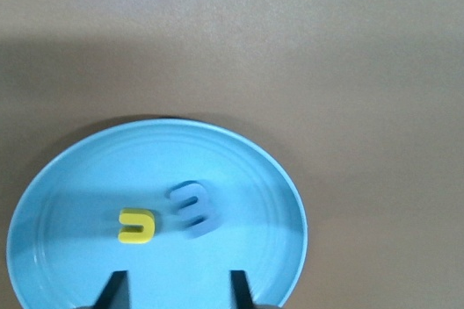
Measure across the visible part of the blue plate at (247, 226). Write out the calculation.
Physical size ≈ 19.4 cm
Opposite edges: (34, 180), (284, 302)
Size in the image = √((284 - 34)² + (302 - 180)²) = 278 px
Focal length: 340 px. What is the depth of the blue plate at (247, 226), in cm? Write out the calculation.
Depth = focal length × physical size / size in the image = 340 × 19.4 / 278 = 23.7 cm
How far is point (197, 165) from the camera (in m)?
0.224
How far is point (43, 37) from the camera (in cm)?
19.1
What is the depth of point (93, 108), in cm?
20.9
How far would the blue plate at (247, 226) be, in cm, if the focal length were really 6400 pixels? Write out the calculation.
Depth = focal length × physical size / size in the image = 6400 × 19.4 / 278 = 446.6 cm
